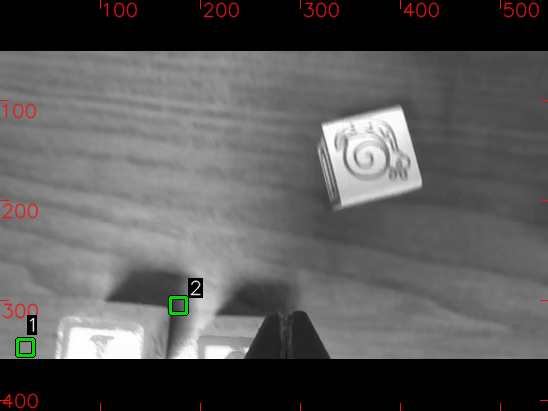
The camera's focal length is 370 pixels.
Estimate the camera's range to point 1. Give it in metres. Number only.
0.161
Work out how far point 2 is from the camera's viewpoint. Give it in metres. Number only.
0.160
